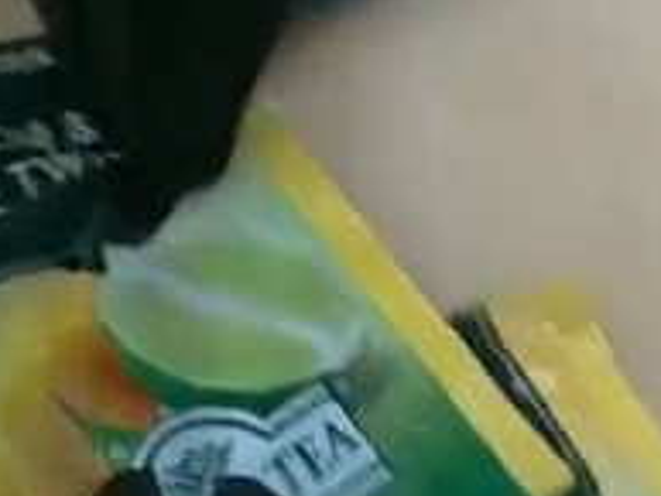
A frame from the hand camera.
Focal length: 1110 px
which nearer the surface at <104, 176> or the surface at <607, 186>: The surface at <104, 176>
depth of the surface at <190, 39>: 11.6 centimeters
distance from camera to the surface at <193, 186>: 12.6 centimeters
the surface at <327, 271> depth value: 12.5 centimeters
